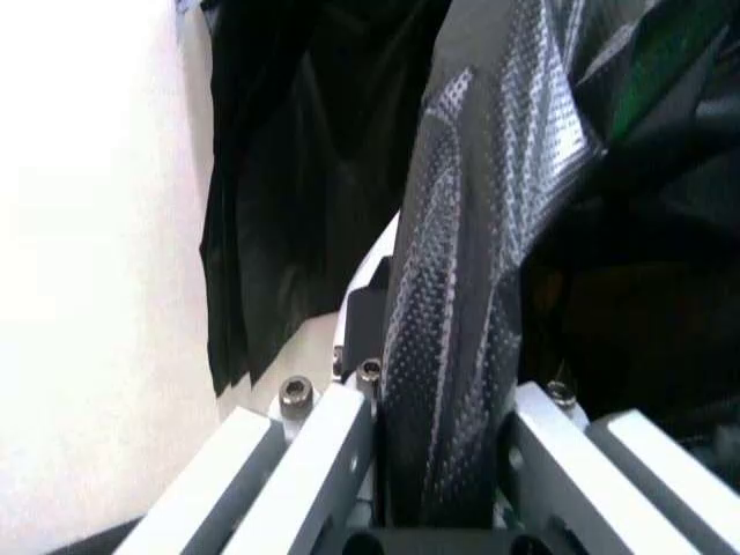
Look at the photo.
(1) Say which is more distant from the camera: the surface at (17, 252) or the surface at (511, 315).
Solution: the surface at (17, 252)
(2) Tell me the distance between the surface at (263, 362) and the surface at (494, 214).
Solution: about 0.313 meters
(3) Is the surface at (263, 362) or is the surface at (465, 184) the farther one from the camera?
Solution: the surface at (263, 362)
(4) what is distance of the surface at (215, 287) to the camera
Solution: about 0.297 meters
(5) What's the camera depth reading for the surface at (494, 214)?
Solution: about 0.074 meters
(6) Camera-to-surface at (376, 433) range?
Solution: about 0.091 meters
